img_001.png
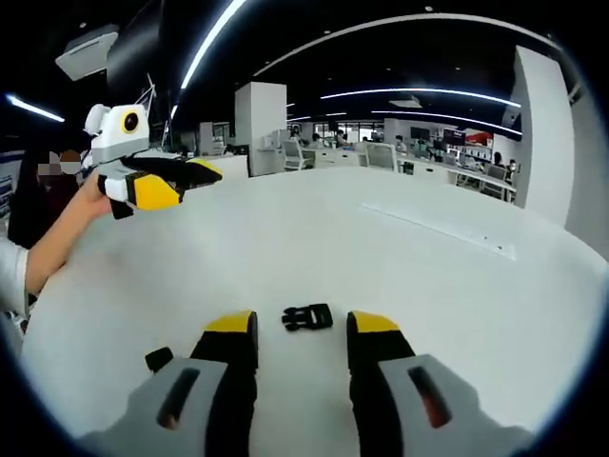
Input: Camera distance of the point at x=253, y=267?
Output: approx. 18.9cm
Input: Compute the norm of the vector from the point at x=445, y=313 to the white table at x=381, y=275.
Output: approx. 7.2cm
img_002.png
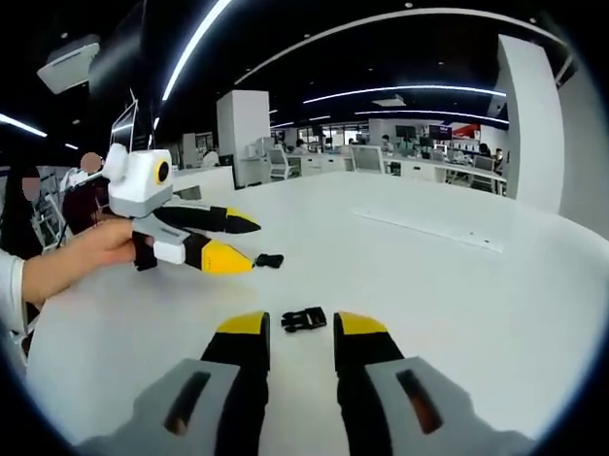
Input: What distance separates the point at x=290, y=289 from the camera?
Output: approx. 18.6cm
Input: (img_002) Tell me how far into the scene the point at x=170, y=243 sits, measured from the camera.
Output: approx. 15.4cm
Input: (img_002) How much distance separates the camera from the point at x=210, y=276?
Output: approx. 20.8cm
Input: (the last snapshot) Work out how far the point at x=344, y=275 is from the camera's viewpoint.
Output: approx. 20.2cm
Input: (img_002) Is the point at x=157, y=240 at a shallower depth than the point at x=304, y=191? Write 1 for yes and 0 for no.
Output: 1
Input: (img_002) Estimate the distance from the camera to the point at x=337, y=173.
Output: approx. 95.6cm
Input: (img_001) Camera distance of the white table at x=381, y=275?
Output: approx. 17.3cm
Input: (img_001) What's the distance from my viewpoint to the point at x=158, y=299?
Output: approx. 13.5cm
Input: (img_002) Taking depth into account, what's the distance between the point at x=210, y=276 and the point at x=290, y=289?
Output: approx. 9.5cm
